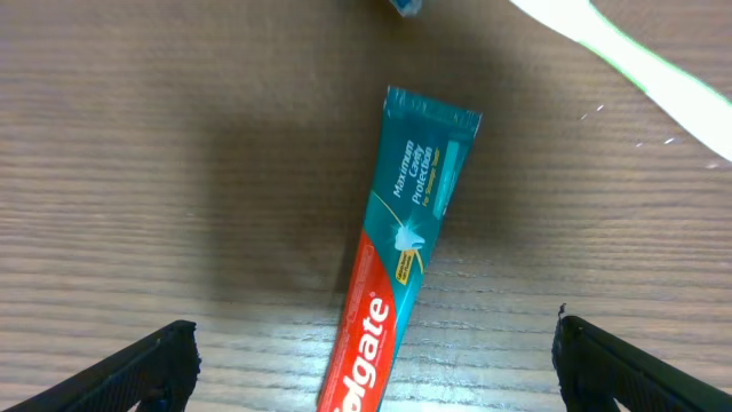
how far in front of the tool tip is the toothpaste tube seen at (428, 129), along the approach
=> 6.0 cm
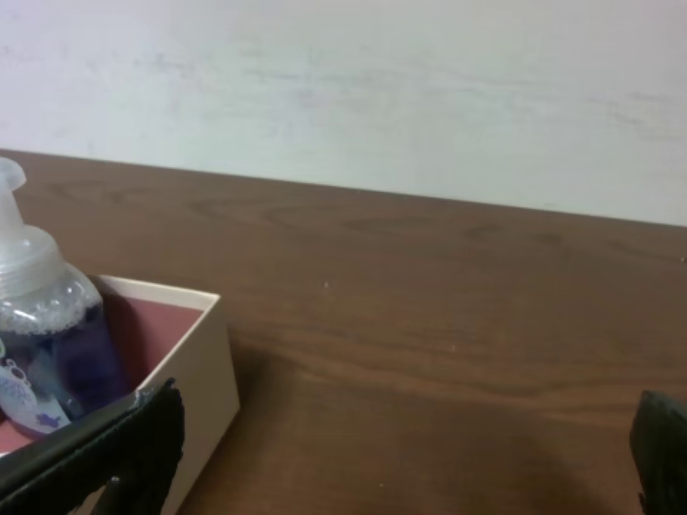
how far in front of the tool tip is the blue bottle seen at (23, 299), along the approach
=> 11.9 cm
